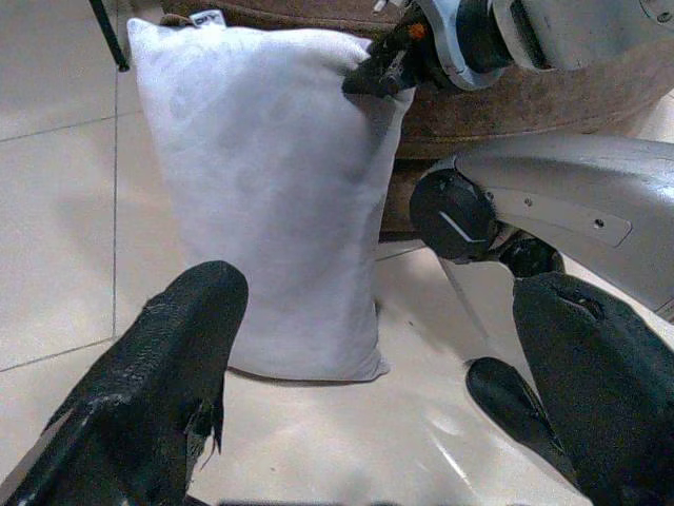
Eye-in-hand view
What's the range from the camera to the pillow near column 264, row 190? Answer: 38.4 centimeters
Guess how far the spot at pixel column 601, row 310 is from the lens. Answer: 7.8 centimeters
Range to the spot at pixel column 572, row 451? Answer: 8.1 centimeters
From where the camera sits, does the spot at pixel column 575, row 41 lie nearer than the spot at pixel column 546, row 472? Answer: yes
From the camera's viewpoint, is the spot at pixel column 577, row 466 closer in than the spot at pixel column 329, row 322? Answer: yes
Estimate the camera's range to the spot at pixel column 499, row 405. Answer: 55.7 centimeters
how far apart the pillow near column 264, row 190 and the spot at pixel column 577, row 466 Answer: 33.9 centimeters
